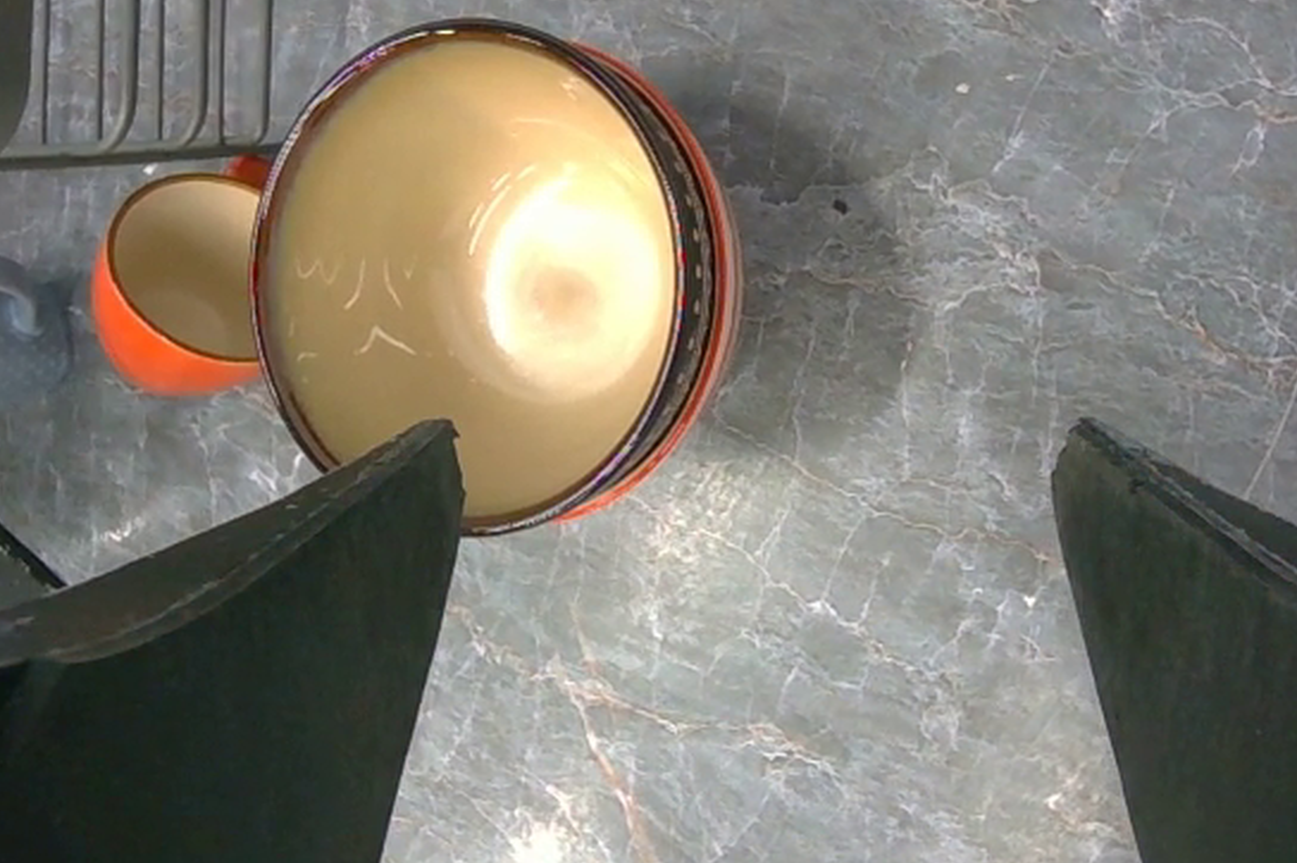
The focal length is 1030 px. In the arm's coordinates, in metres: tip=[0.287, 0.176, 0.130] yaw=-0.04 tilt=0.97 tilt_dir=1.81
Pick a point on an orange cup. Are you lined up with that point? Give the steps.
Orange cup: at (172, 282)
Spot straight below the gripper: (939, 399)
Error right in the image: about -0.214 m
Error up in the image: about 0.032 m
Image right, in the arm's axes = (cos(yaw), sin(yaw)) = (cos(-0.04), sin(-0.04)) = (0.999, -0.040)
Image up, in the arm's axes = (-sin(yaw), cos(yaw)) = (0.040, 0.999)
Move = error right * image right + error up * image up = -0.214 * (0.999, -0.040) + 0.032 * (0.040, 0.999) = (-0.213, 0.041) m
New position = tip + move = (0.287, 0.176) + (-0.213, 0.041) = (0.074, 0.217) m
Distance to move = sqrt((-0.213)^2 + 0.041^2) = 0.217 m
Lined up (within 0.02 m)? 0.217 >= 0.02, so no
